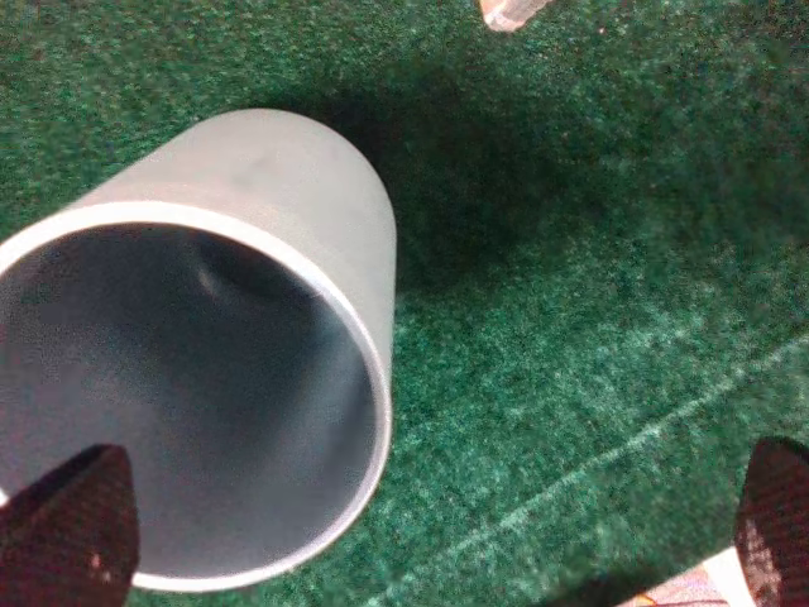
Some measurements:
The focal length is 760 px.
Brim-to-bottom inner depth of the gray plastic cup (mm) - 101mm
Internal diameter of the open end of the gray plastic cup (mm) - 67mm
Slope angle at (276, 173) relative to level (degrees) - 89 degrees
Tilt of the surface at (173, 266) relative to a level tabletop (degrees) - 84 degrees
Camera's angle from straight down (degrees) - 23 degrees
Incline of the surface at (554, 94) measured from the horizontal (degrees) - 0 degrees
